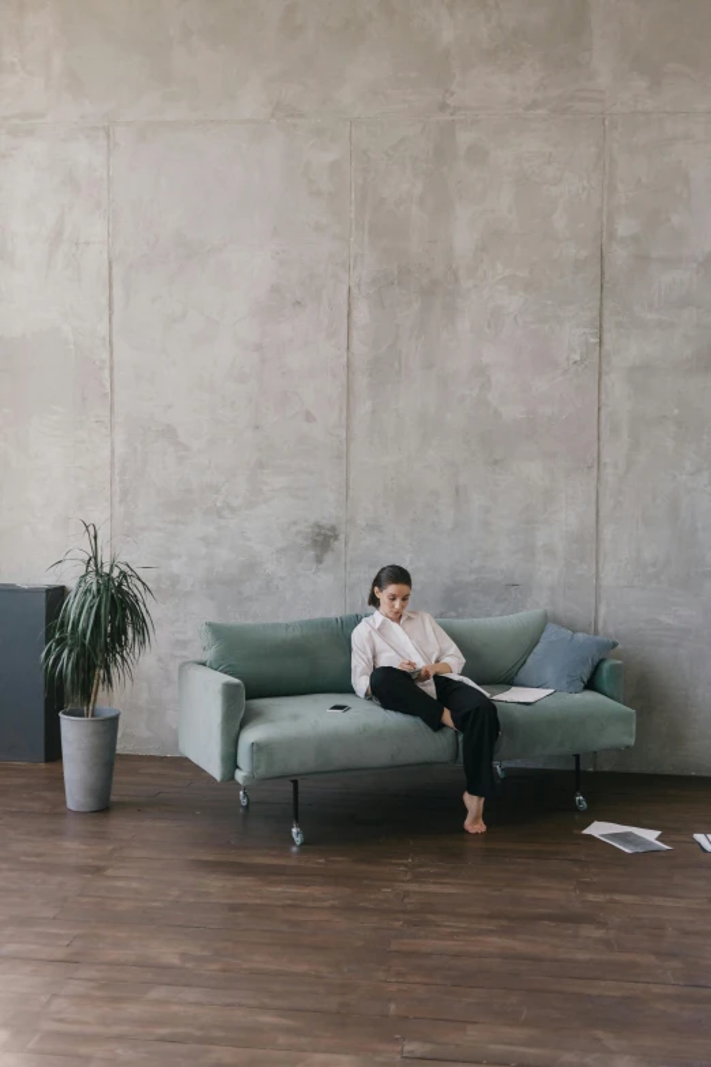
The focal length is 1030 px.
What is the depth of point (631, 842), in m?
4.46
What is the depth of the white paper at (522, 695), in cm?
499.4
